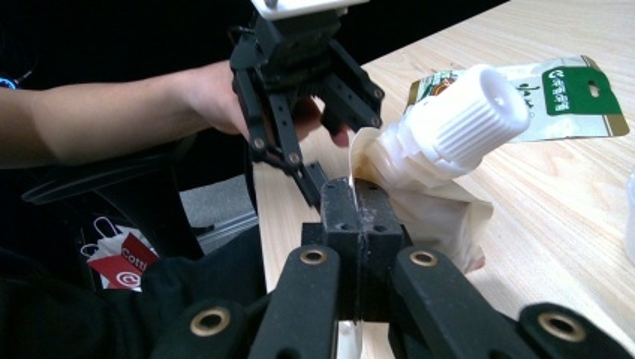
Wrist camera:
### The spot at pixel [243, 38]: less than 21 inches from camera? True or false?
true

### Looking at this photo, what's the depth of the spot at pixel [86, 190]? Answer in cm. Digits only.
41.5

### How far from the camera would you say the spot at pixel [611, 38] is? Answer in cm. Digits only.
34.5

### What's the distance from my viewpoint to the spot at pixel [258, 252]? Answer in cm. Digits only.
33.8

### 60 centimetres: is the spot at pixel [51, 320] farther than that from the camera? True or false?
false

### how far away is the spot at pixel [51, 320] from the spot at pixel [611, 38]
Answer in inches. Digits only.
23.9

